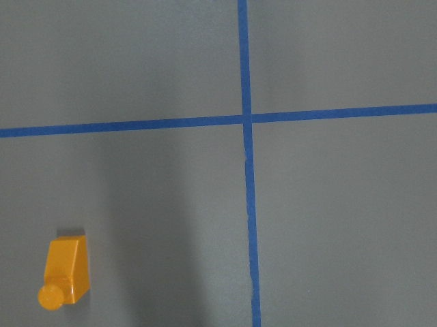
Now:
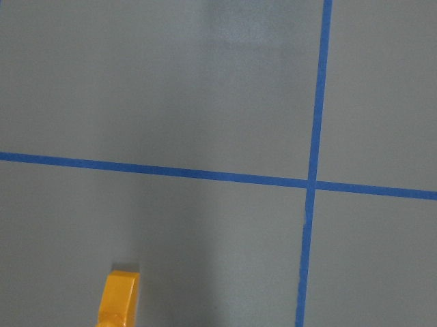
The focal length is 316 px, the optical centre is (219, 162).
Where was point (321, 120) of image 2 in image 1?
[247, 49]
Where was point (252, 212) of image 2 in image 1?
[190, 157]
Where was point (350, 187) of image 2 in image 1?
[287, 115]
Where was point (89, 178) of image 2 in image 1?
[16, 147]
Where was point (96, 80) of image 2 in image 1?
[4, 42]
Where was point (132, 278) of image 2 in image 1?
[76, 241]
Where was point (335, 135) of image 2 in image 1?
[265, 63]
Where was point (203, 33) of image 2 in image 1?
out of view
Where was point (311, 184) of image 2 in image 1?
[246, 118]
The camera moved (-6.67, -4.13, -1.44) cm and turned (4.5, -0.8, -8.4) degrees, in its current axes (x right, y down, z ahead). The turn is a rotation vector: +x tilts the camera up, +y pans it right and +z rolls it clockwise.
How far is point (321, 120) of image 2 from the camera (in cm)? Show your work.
Same point in image 1: (247, 49)
Lens distortion: small
With the camera's turn undone = (247, 49) rotated by (-4.5, 0.8, 8.4) degrees = (265, 81)
Parallax in x = 265 − 321 = -56 px
Pixels from centre = 265 − 219 = 46 px
Depth = (focal length × move right − pixels from centre × move ahead) / parallax = (316 × (-6.67) − 46 × (-1.44)) / (-56) = (-2107.72 − (-66.24)) / (-56) = -2041.48 / (-56) = 36.5 cm
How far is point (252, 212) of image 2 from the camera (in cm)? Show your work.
Same point in image 1: (190, 157)
Lens distortion: small
With the camera's turn undone = (190, 157) rotated by (-4.5, 0.8, 8.4) degrees = (194, 178)
Parallax in x = 194 − 252 = -58 px
Pixels from centre = 194 − 219 = -25 px
Depth = (focal length × move right − pixels from centre × move ahead) / parallax = (316 × (-6.67) − (-25) × (-1.44)) / (-58) = (-2107.72 − 36) / (-58) = -2143.72 / (-58) = 37.0 cm
